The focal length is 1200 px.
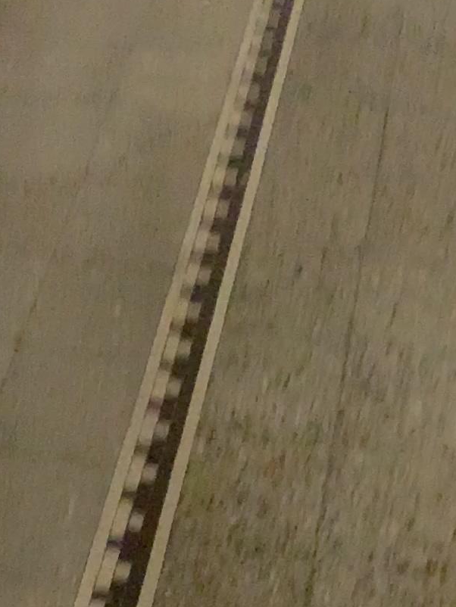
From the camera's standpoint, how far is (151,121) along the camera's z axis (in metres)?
2.24

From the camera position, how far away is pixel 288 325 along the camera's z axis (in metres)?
1.89

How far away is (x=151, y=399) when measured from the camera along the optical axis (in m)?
1.78

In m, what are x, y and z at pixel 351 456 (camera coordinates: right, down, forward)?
(0.18, 0.22, 1.70)

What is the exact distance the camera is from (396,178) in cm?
213

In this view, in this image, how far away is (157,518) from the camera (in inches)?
64.5

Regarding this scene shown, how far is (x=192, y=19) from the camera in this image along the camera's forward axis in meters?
2.47

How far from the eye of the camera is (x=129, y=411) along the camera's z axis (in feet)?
5.80

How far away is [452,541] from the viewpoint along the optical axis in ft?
5.25

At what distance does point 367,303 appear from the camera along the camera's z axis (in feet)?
6.29
